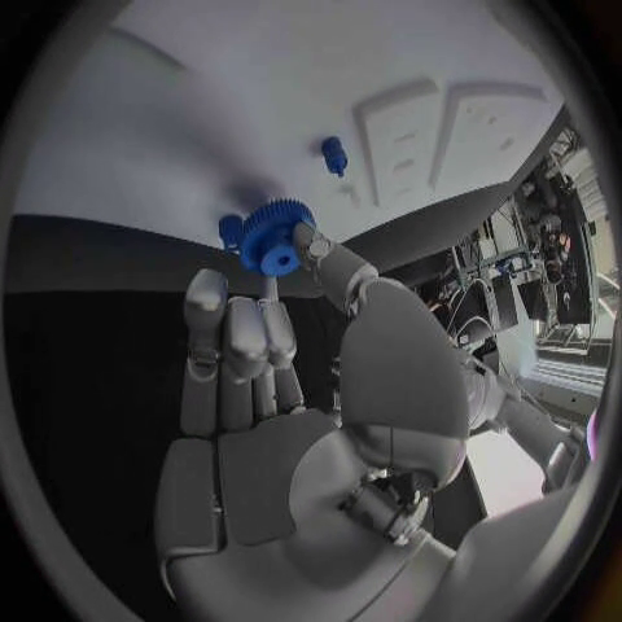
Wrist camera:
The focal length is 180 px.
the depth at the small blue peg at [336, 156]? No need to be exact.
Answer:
around 90 millimeters
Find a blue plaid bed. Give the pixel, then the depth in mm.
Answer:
I can't find the blue plaid bed in this picture.
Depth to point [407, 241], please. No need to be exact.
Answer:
around 341 millimeters
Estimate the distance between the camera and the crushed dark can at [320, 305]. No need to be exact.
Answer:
This photo doesn't show any crushed dark can.
